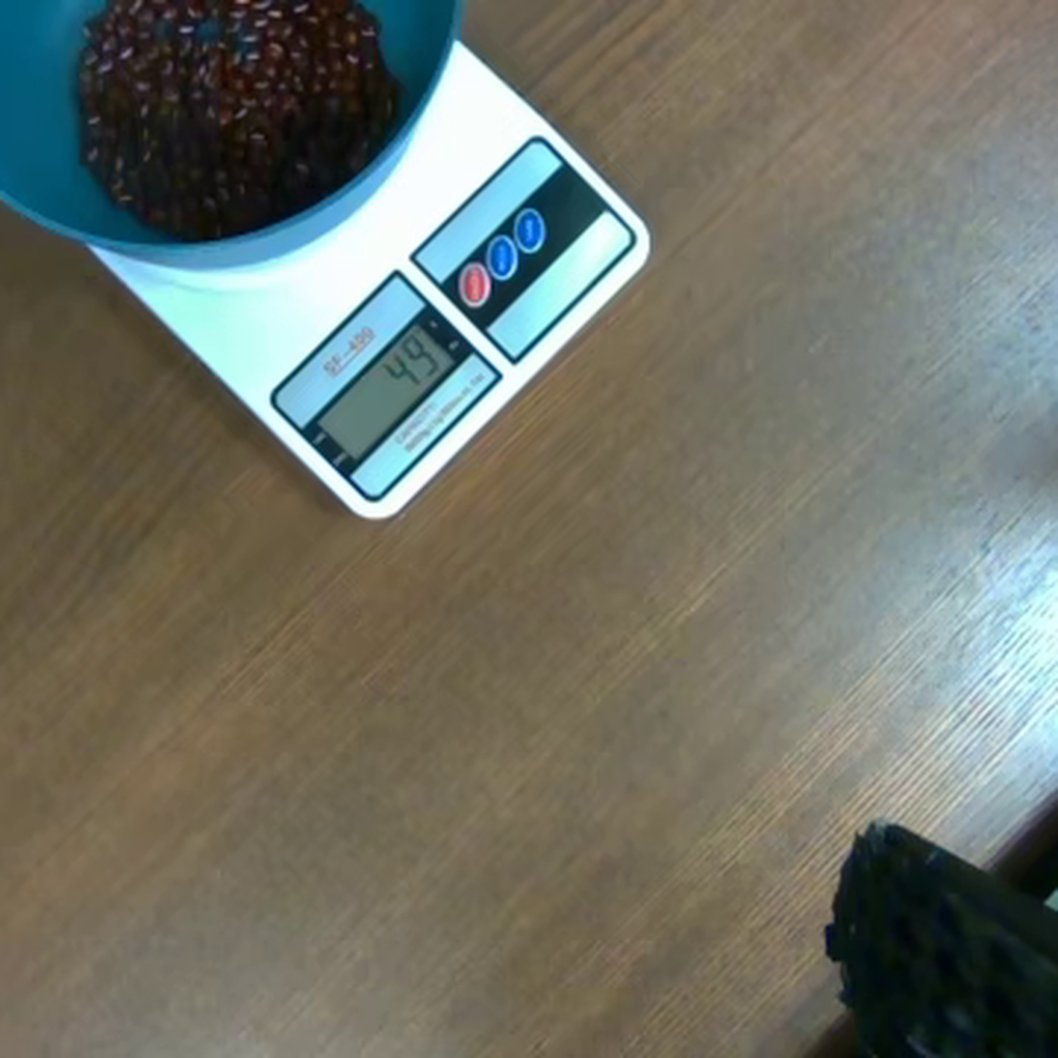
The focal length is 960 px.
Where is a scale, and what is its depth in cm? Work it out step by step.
Pixel: (380, 336)
Edge pixels: (235, 394), (526, 103)
Apparent span = √((526 − 235)² + (394 − 103)²) = 412 px
Real span ≈ 15.4 cm
Distance = focal length × real span ÷ apparent span = 960 × 15.4 ÷ 412 = 35.9 cm
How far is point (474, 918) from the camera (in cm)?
35.3
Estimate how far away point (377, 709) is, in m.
0.360
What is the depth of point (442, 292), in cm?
35.2
